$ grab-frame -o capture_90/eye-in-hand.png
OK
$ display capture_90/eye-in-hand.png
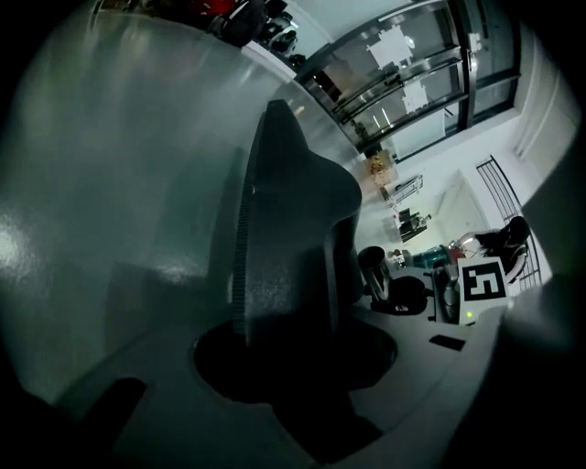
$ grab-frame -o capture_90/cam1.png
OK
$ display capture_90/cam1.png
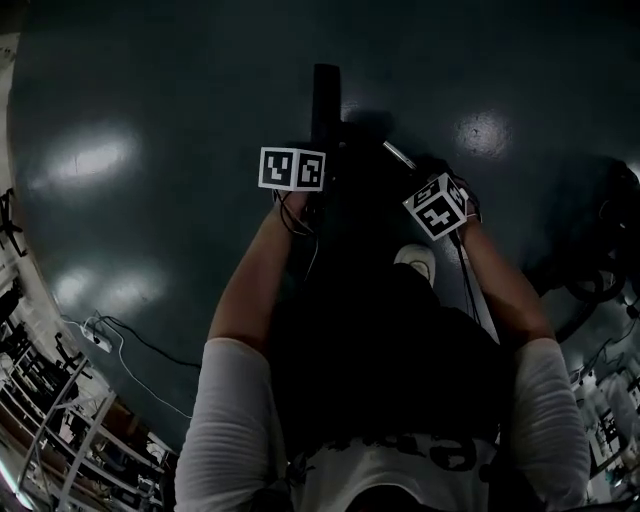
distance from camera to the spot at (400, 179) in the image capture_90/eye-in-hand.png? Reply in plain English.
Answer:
261 centimetres.
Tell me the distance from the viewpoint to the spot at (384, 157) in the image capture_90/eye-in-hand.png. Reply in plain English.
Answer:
Close to 208 centimetres.
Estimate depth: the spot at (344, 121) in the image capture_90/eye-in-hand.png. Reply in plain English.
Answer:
It's about 171 centimetres away.
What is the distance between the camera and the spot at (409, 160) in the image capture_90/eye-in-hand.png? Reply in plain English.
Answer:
Roughly 229 centimetres.
